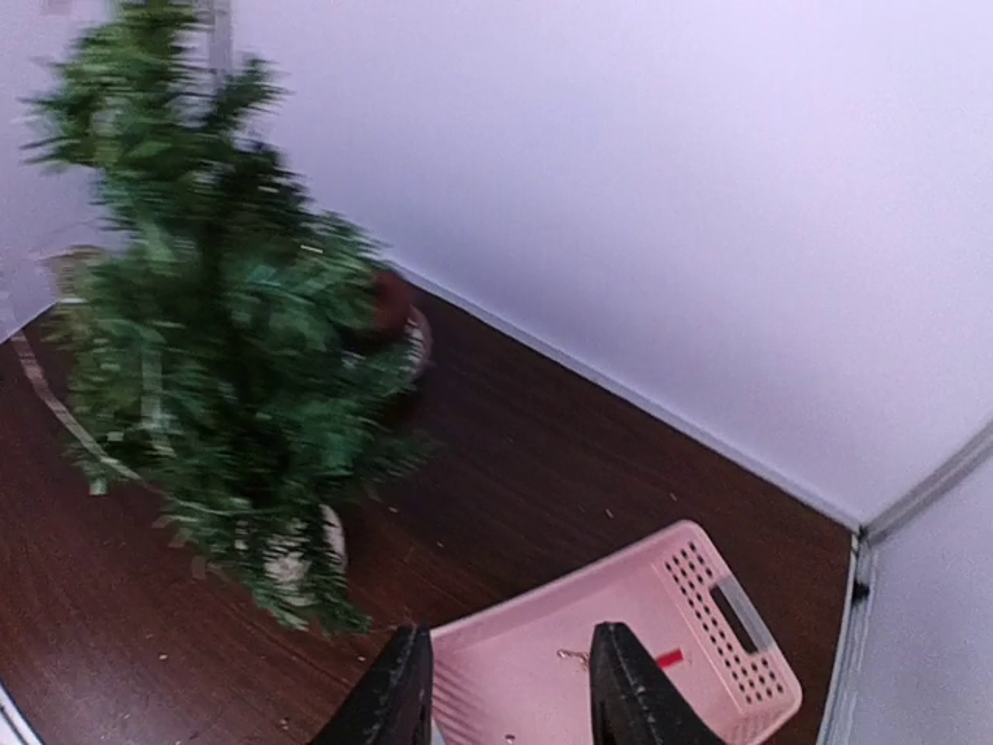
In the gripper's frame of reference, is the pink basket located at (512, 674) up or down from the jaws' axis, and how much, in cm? down 32.0 centimetres
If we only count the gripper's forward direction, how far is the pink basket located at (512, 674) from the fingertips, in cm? 20.4 centimetres
